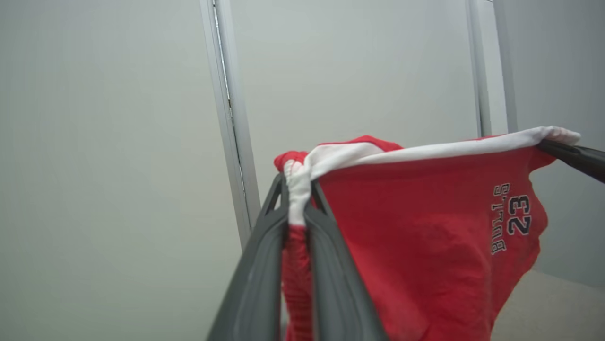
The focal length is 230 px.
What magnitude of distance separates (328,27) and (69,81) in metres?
0.637

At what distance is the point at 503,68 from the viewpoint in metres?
0.787

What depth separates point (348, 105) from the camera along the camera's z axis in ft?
2.311

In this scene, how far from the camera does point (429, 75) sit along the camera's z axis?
0.786 m

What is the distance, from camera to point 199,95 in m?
0.555

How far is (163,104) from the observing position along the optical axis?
524mm

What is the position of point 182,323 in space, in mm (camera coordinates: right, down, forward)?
(-286, 385, 544)

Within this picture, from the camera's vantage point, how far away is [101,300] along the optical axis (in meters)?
0.478

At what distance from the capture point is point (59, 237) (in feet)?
1.467

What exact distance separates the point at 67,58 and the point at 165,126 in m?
0.227

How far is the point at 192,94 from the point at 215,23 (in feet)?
0.648

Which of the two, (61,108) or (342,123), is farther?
(342,123)

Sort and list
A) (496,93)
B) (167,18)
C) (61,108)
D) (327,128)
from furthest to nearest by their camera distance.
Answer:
(496,93), (327,128), (167,18), (61,108)

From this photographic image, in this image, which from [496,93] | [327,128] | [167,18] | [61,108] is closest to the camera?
[61,108]

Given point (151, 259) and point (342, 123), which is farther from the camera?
point (342, 123)

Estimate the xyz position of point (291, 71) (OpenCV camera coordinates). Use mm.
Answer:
(-26, -257, 643)

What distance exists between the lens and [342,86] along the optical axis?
69.2cm

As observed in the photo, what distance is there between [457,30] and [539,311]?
87.8 cm

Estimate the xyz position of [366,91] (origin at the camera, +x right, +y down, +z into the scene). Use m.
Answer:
(0.203, -0.224, 0.714)

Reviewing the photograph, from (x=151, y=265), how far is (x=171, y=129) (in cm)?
31.4

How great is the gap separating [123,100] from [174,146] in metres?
0.141

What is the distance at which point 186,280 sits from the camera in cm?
54.7

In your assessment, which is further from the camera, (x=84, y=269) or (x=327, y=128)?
(x=327, y=128)
